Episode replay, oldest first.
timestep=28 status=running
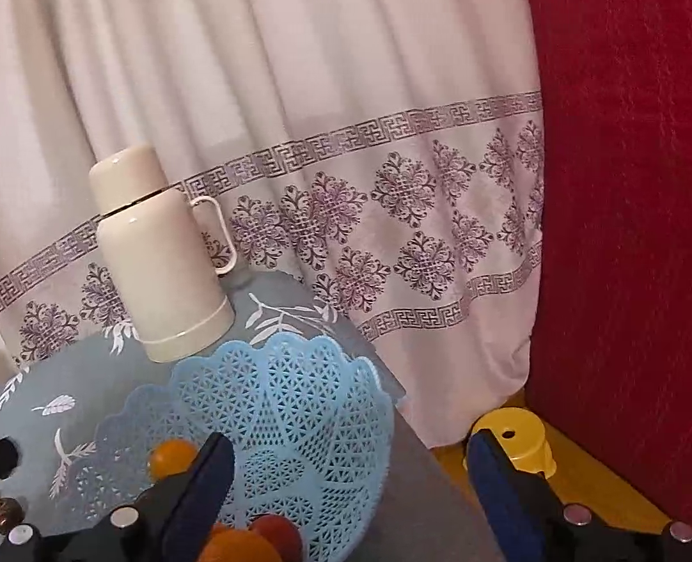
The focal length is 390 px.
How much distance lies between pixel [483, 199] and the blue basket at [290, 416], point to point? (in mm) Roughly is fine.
710
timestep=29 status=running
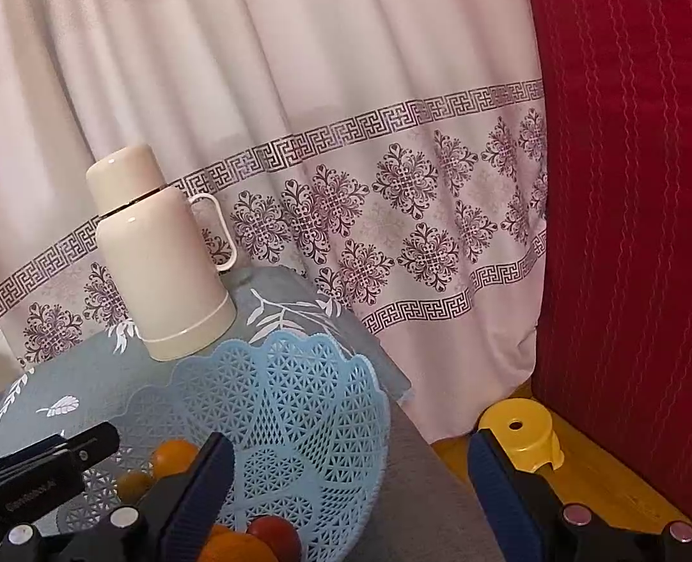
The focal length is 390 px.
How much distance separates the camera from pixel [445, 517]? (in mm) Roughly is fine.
164
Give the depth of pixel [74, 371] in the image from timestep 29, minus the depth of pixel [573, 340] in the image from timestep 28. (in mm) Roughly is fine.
-409
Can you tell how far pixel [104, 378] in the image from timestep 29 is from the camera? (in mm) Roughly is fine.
419
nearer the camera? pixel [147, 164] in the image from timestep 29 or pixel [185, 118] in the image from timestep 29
pixel [147, 164] in the image from timestep 29
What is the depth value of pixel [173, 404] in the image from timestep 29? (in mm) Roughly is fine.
265
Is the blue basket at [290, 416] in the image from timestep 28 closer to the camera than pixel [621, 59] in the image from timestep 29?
yes
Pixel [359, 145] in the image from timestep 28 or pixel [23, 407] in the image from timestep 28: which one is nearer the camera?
pixel [23, 407] in the image from timestep 28
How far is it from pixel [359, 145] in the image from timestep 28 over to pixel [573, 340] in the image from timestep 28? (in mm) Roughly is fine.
701
